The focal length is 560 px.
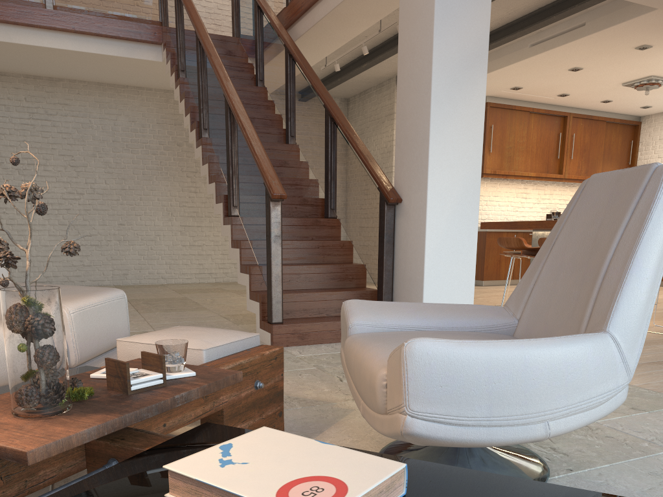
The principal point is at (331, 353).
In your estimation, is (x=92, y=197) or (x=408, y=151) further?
(x=92, y=197)

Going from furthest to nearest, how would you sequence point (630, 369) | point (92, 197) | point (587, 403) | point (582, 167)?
1. point (582, 167)
2. point (92, 197)
3. point (630, 369)
4. point (587, 403)

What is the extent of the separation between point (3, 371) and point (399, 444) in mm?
1520

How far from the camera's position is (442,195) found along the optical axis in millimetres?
3883

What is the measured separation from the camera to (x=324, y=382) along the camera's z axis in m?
3.05

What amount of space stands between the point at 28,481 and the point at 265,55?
20.5 ft

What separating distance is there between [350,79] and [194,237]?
3.37 m

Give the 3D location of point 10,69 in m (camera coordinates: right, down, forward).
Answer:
(-4.20, -3.71, 7.37)

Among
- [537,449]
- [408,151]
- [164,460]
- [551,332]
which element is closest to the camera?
[164,460]

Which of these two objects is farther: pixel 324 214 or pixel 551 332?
pixel 324 214

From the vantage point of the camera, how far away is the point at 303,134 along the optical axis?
218 inches

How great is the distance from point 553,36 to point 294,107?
3.10 m

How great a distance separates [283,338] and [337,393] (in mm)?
1231

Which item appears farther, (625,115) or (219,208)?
(625,115)

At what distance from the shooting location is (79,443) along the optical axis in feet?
3.75

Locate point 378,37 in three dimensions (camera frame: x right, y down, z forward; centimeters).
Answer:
(55, -370, 661)

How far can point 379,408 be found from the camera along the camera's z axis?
1.59 metres

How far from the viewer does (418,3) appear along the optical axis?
3.75 metres

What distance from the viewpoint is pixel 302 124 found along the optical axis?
18.2ft

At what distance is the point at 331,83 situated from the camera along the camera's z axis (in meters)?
8.08

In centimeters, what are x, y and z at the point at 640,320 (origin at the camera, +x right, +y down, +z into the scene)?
(89, -10, 162)

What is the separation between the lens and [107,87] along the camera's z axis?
26.4ft

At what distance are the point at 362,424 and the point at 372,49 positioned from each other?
20.2 feet
